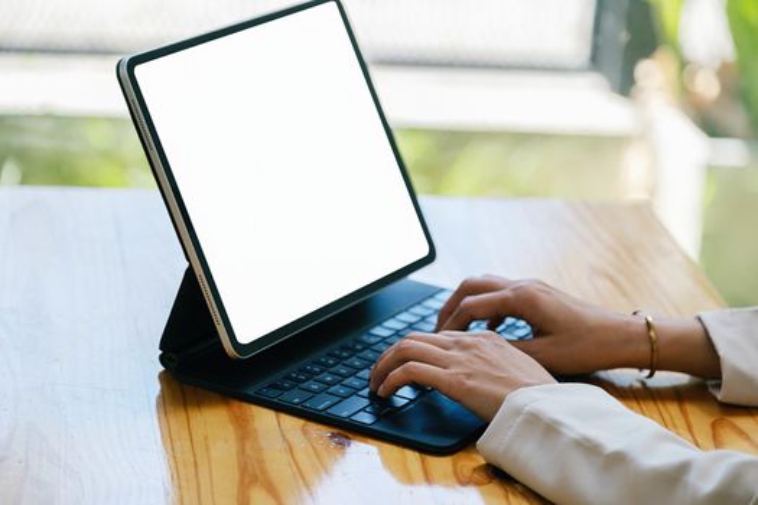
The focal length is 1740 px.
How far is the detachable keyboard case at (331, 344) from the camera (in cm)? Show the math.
Opposite edges: (161, 336), (484, 424)
True size ≈ 21.1 cm
Size in pixels = √((484 - 161)² + (424 - 336)²) = 335 px
Distance from the camera = focal length × true size / size in pixels = 1740 × 21.1 / 335 = 109.6 cm
